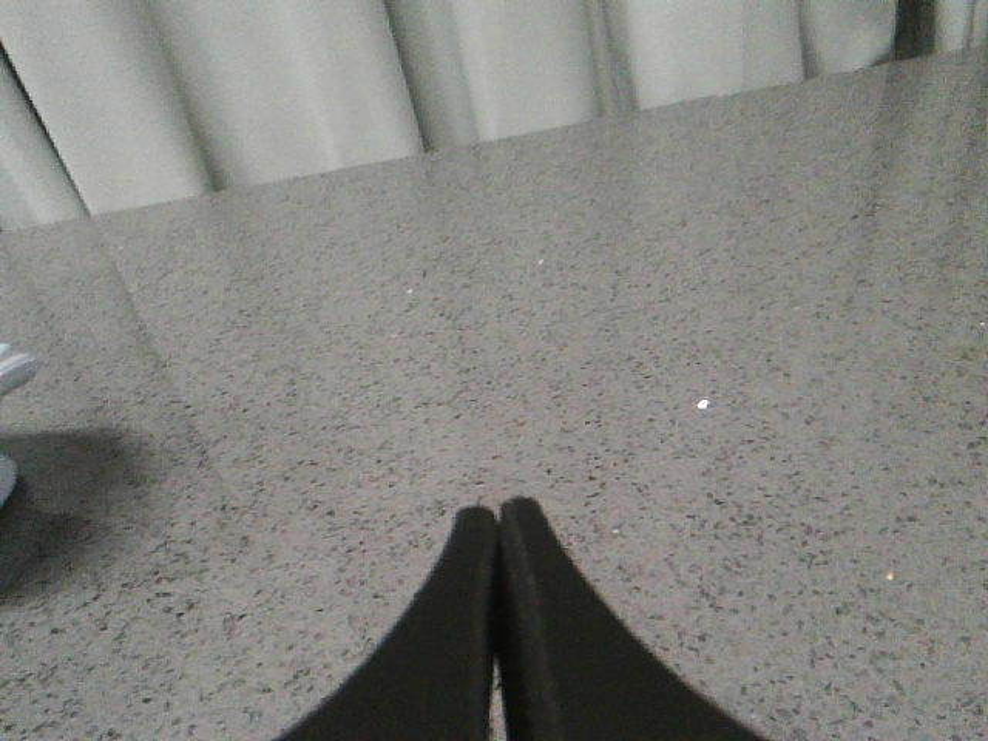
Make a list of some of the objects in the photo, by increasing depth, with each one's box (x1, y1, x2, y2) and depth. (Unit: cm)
- gray plastic object: [0, 343, 37, 505]; 27.1 cm
- white curtain: [0, 0, 897, 228]; 53.4 cm

